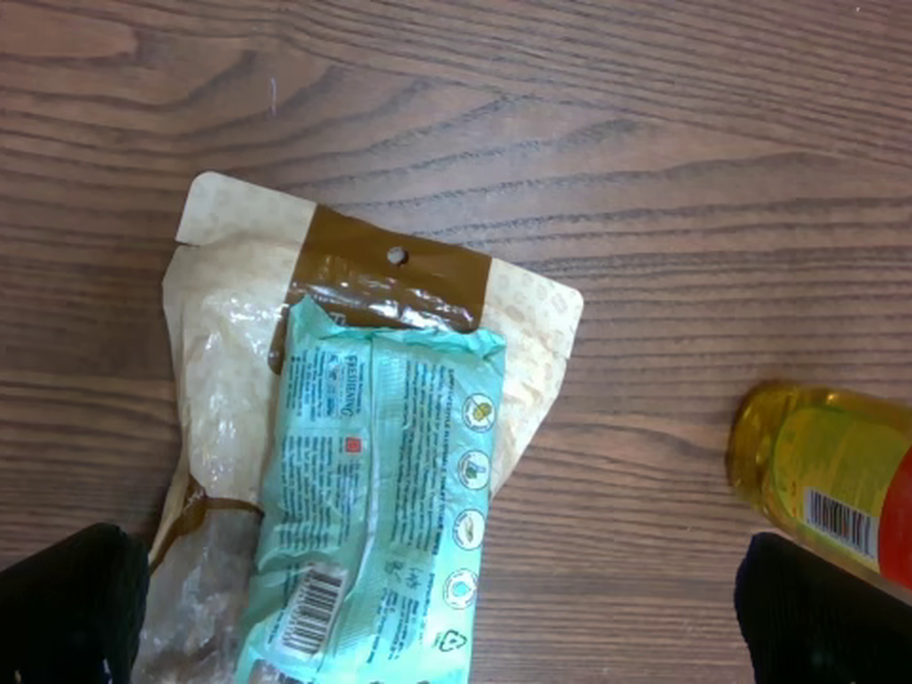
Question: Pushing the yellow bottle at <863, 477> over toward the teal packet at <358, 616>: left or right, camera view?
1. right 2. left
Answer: 2

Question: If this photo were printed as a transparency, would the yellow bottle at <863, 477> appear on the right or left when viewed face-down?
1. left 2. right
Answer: 1

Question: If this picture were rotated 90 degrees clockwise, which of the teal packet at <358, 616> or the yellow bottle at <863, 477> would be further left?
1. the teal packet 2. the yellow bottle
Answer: 1

